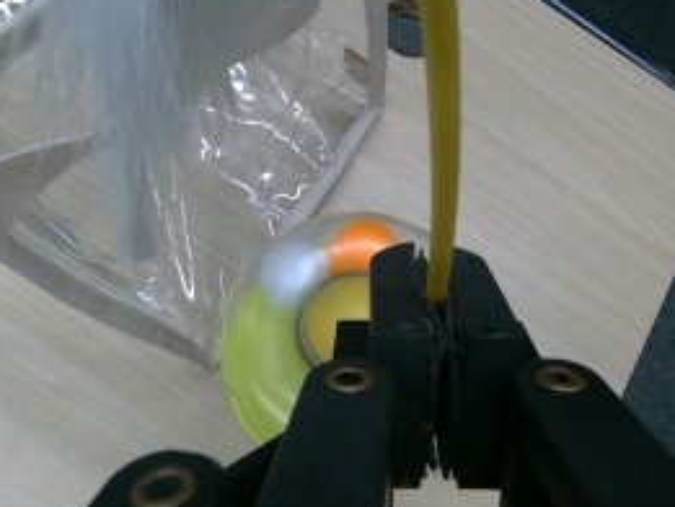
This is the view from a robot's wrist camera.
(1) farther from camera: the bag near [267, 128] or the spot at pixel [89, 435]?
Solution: The bag near [267, 128].
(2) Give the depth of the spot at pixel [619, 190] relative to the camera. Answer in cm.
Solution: 38.6 centimetres.
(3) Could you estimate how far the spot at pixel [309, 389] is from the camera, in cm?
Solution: 7.2 centimetres.
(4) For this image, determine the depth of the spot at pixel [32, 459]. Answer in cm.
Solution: 30.7 centimetres.
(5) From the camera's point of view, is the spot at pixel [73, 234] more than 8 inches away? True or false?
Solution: True.
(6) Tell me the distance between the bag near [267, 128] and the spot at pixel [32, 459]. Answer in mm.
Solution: 230 millimetres.
